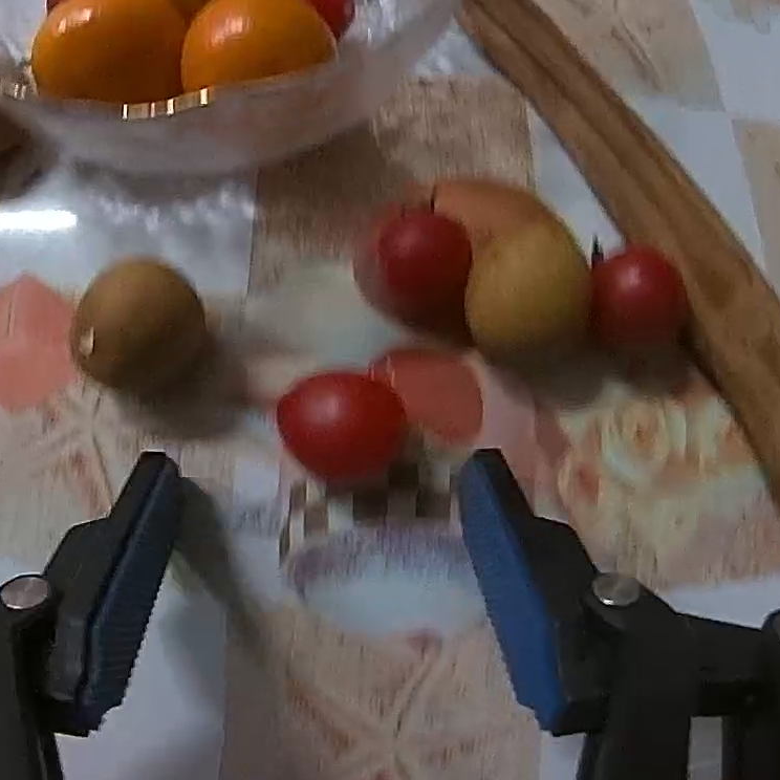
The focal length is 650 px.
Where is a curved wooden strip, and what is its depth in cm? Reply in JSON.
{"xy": [741, 323], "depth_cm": 12.2}
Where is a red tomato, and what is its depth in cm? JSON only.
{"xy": [342, 425], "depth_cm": 11.1}
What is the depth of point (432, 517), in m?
0.122
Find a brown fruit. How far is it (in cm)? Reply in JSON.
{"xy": [137, 325], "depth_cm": 11.2}
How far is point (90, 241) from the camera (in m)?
0.143
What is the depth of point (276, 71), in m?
0.120
